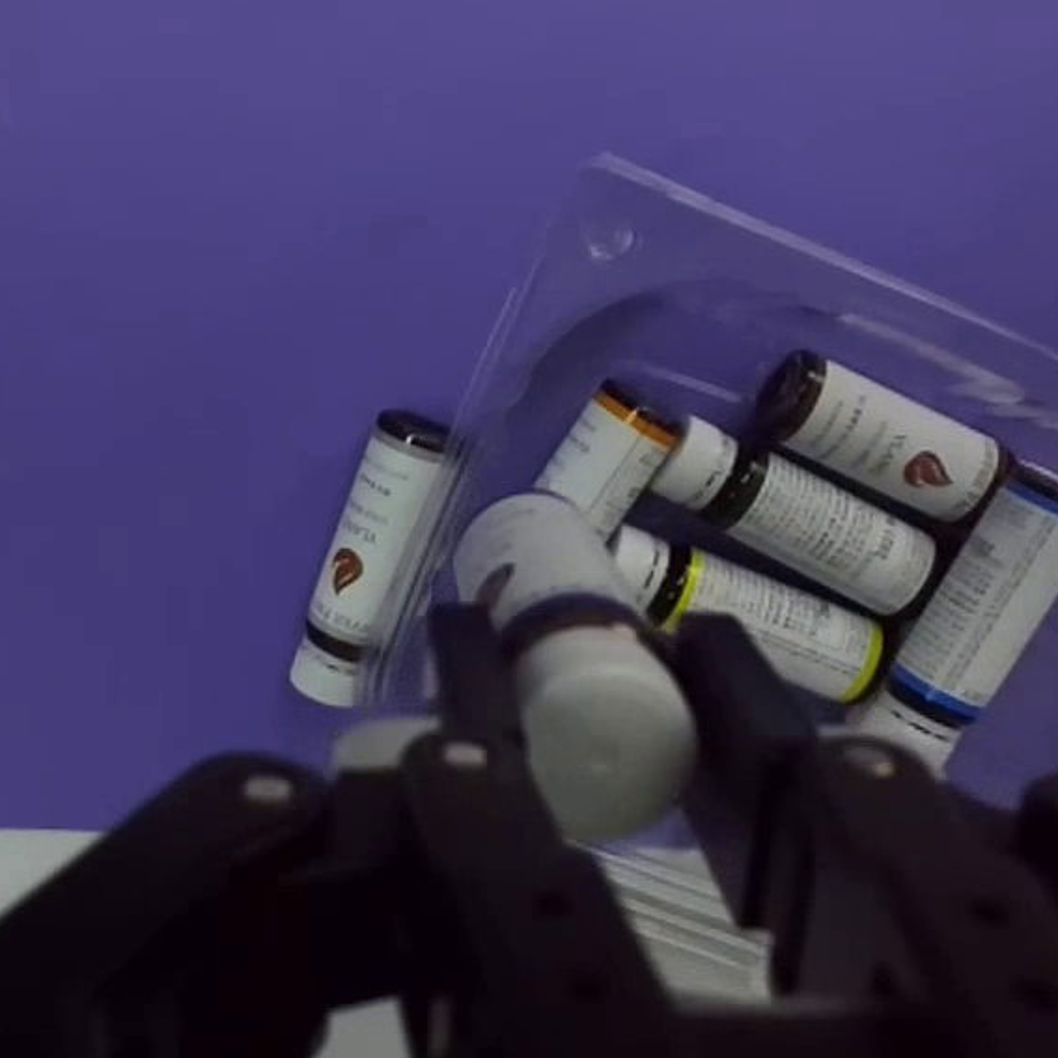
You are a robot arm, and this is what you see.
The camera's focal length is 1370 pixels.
Give me the range from the camera to the small bottle @ (831, 417). Answer: It's roughly 340 mm from the lens.
What's the actual width across the small bottle @ (831, 417)? Answer: That'd be about 24 mm.
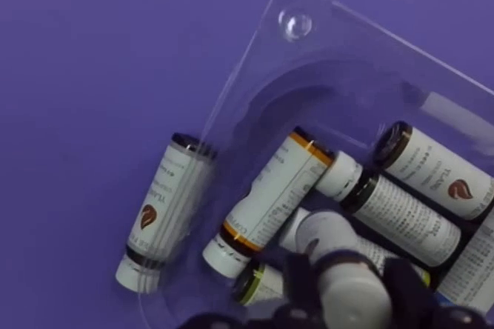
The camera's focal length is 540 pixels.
Give me the range from the camera to the small bottle @ (293, 170). Answer: It's roughly 251 mm from the lens.
